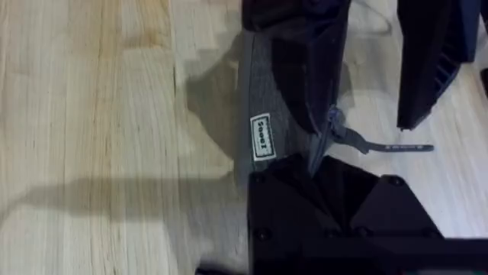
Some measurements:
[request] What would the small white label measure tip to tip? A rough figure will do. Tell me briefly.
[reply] Best guess, 3 cm.
